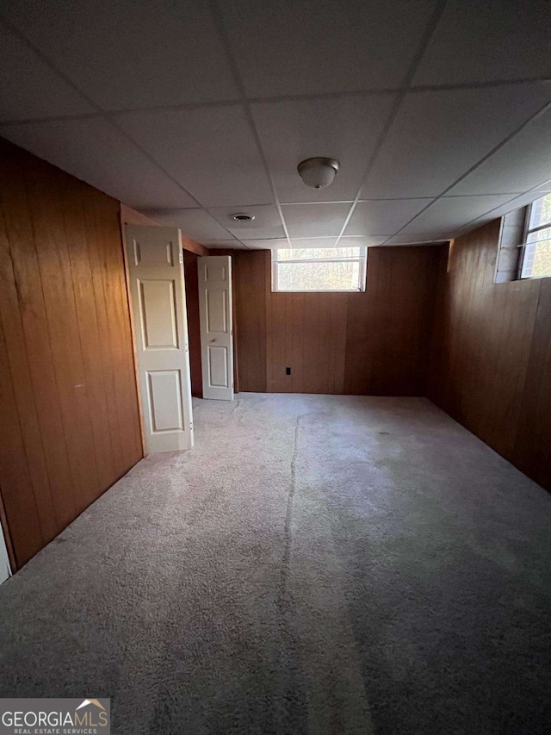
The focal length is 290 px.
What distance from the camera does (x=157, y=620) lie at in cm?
130

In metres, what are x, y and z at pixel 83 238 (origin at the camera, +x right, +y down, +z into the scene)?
(-1.32, -0.89, 1.97)

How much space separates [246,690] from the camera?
3.50 ft

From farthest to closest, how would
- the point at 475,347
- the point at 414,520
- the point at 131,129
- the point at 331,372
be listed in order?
the point at 331,372 > the point at 475,347 > the point at 414,520 > the point at 131,129

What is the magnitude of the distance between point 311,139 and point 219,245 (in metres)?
2.86

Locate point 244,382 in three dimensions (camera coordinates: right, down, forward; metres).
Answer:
(-0.52, 0.25, 4.86)

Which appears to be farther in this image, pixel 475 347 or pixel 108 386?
pixel 475 347

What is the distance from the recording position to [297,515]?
1.97 m

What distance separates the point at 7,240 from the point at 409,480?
305 centimetres

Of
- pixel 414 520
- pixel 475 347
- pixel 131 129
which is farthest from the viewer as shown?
pixel 475 347

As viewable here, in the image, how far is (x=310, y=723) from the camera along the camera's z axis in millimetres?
985

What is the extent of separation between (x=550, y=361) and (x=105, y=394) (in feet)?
11.4

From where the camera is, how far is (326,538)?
177 centimetres

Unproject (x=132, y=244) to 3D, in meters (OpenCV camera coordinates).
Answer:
(-1.21, -1.04, 2.42)

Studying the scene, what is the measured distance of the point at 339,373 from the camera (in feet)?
15.3

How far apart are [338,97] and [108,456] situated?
264 cm

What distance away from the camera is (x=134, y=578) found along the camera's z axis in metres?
1.51

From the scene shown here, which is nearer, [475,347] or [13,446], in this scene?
[13,446]

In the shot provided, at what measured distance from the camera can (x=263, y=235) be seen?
3.47m

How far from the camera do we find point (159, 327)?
2631 mm

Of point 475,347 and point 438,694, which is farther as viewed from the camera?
point 475,347

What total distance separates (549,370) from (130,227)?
11.7 ft

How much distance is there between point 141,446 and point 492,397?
3488 mm
